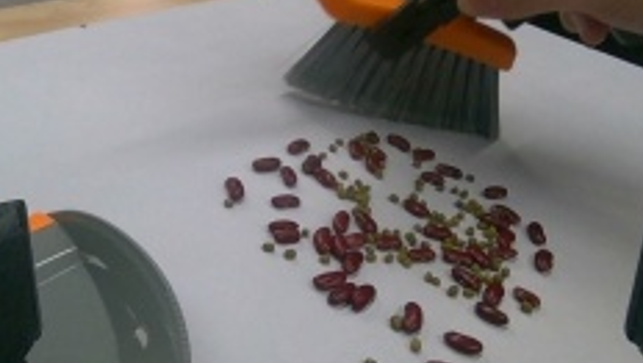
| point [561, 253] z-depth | 0.32m. |
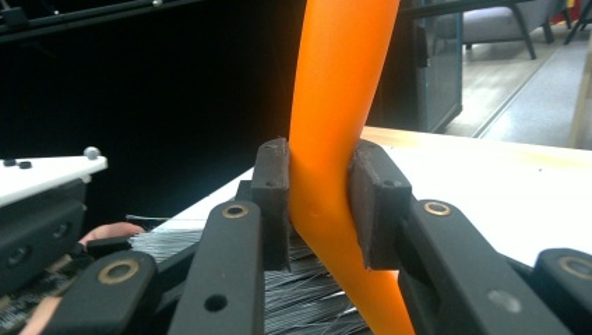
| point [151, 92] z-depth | 1.00m. |
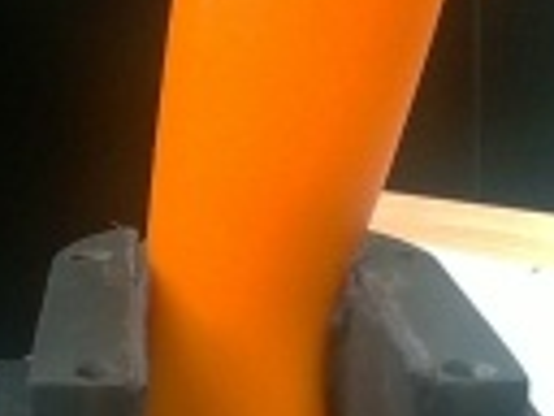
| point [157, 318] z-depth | 0.09m. |
